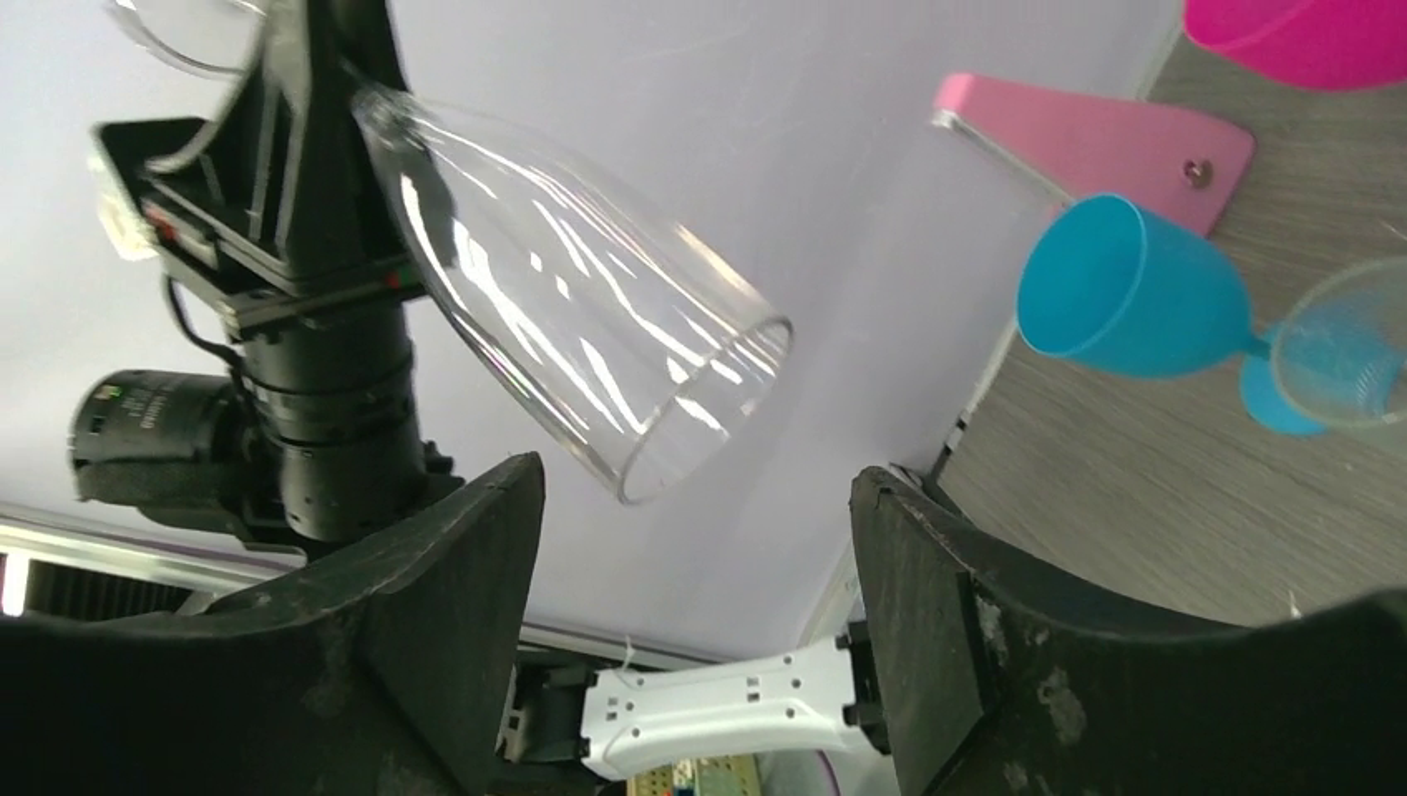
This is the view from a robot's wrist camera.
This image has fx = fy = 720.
If you pull the blue cup located at (1150, 277) toward the centre of the photo, on which side of it are you, right or left?
left
To put the blue cup located at (1150, 277) dead centre, is aiming the camera a bit more to the left the correct fix?
no
